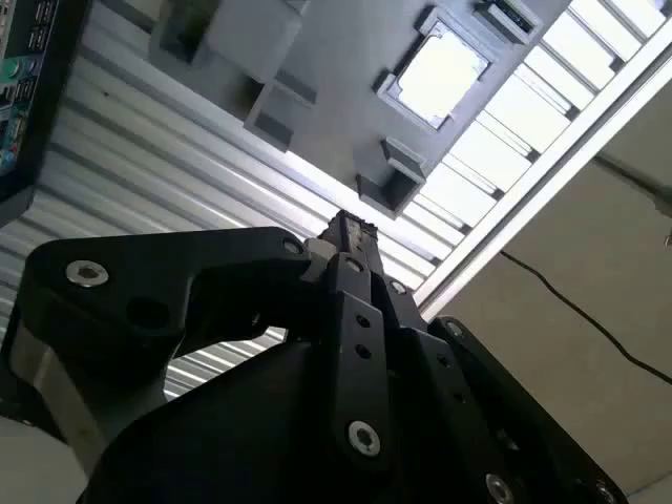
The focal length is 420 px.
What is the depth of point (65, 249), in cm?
7.3
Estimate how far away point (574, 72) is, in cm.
29.8
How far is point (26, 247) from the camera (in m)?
0.365
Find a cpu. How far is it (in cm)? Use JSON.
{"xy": [441, 77], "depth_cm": 27.8}
